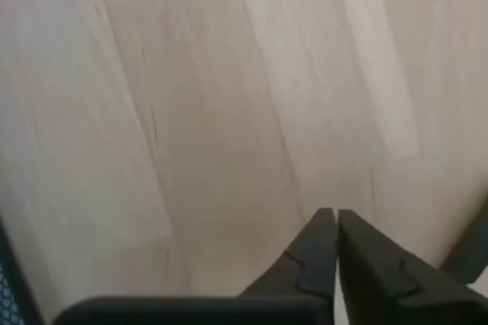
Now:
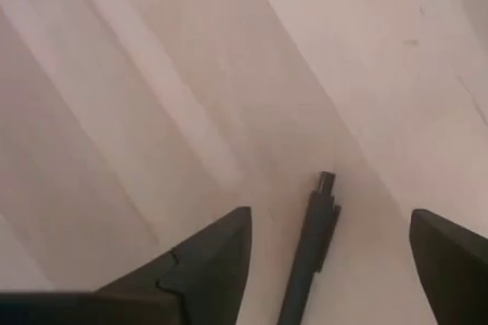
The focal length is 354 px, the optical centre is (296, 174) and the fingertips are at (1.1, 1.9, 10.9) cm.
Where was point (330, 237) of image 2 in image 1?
out of view
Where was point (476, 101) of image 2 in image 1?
out of view
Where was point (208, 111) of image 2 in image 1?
[405, 69]
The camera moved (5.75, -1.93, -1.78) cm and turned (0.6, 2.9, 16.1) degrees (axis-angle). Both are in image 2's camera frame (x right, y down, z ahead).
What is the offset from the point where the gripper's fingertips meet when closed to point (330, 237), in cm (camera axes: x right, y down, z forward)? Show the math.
Same point in image 1: out of view, so can't triangulate
Depth ≈ 14.9 cm
Right of the camera = (x - centre x) × depth / focal length = (330 - 296) × 14.9 / 354 = 1.4 cm
Down from the camera = (y - centre y) × depth / focal length = (237 - 174) × 14.9 / 354 = 2.7 cm
Offset = (right, down, depth) - fingertips = (1.4, 2.7, 14.9) - (1.1, 1.9, 10.9) = (0.3, 0.8, 4.0) cm
Is that point where the fingertips would close? no
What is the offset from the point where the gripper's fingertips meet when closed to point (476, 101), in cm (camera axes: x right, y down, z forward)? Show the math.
Same point in image 1: out of view, so can't triangulate
Depth ≈ 15.2 cm
Right of the camera = (x - centre x) × depth / focal length = (476 - 296) × 15.2 / 354 = 7.7 cm
Down from the camera = (y - centre y) × depth / focal length = (101 - 174) × 15.2 / 354 = -3.1 cm
Offset = (right, down, depth) - fingertips = (7.7, -3.1, 15.2) - (1.1, 1.9, 10.9) = (6.6, -5.0, 4.3) cm
Is that point where the fingertips would close? no
